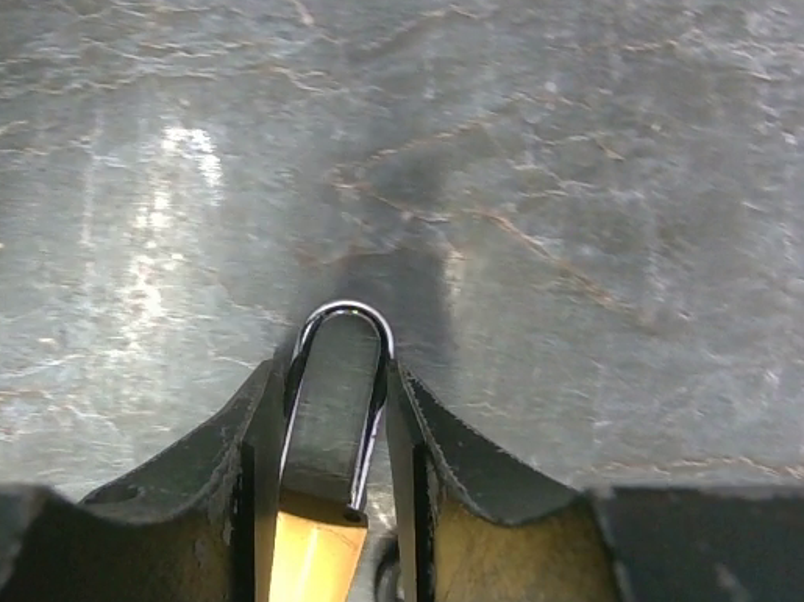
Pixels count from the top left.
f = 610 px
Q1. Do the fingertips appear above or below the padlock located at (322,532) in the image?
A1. Above.

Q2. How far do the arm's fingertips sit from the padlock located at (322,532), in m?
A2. Approx. 0.036 meters.

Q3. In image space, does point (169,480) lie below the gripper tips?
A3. Yes.

